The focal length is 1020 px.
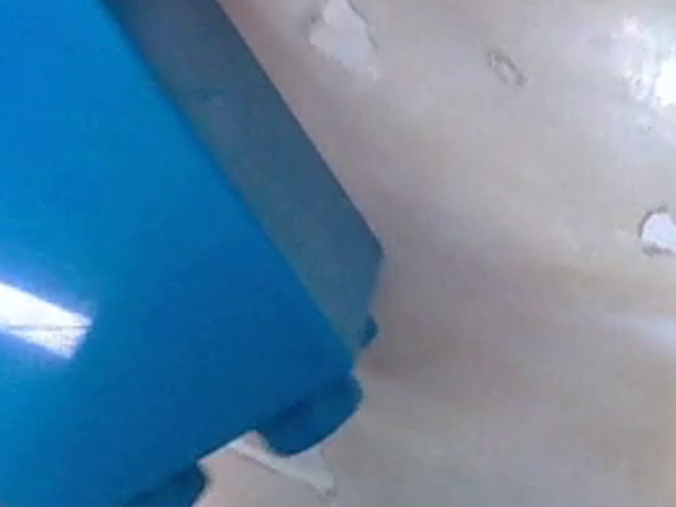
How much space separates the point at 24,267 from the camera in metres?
0.08

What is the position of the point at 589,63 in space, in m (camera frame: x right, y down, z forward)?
(0.024, -0.018, 0.097)

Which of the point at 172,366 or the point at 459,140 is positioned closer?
the point at 172,366

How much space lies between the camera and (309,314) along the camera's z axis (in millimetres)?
75

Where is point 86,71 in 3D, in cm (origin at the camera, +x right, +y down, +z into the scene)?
(-1.7, -1.3, 7.2)

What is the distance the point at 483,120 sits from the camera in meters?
0.10

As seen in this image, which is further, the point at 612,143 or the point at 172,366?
the point at 612,143

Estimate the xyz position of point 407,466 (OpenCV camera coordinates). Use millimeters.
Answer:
(8, 24, 111)

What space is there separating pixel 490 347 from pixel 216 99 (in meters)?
0.04

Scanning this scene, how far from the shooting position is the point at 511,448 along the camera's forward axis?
10.9cm

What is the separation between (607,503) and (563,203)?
0.112 ft

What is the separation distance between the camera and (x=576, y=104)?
0.10 m

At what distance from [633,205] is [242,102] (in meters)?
0.04

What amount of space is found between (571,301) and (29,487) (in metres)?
0.06

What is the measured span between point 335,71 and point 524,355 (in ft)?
0.12

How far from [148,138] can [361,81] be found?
0.108ft

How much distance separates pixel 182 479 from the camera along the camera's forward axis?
0.09m

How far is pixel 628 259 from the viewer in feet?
0.33

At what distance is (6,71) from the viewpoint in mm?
73

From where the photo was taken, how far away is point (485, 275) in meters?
0.10
